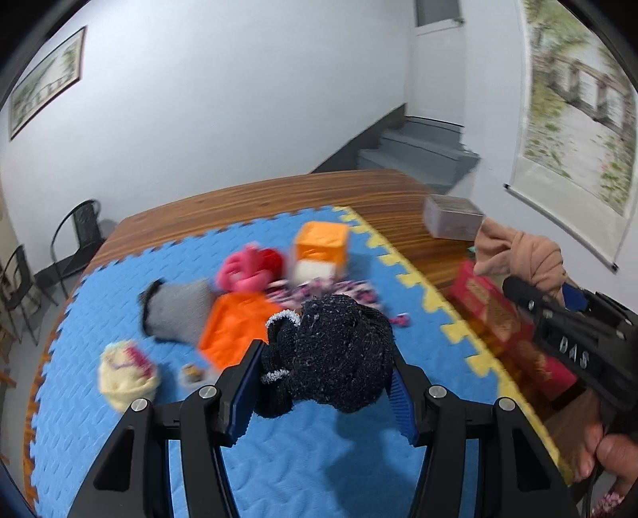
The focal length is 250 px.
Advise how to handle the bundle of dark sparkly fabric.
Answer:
Grip it gently around the middle.
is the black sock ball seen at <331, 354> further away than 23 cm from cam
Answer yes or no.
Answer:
no
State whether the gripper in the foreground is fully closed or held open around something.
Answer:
Held open around something
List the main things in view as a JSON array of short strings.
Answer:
["black fabric bundle", "blue foam mat", "wooden table", "orange cloth", "gray cloth bundle", "pink and red bundle", "cream bundle", "black chairs", "wall pictures", "gray steps", "gripper"]
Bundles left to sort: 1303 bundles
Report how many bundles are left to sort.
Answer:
There are 1303 bundles left to sort.
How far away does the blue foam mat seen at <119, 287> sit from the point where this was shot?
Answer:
I'd say 30.3 cm.
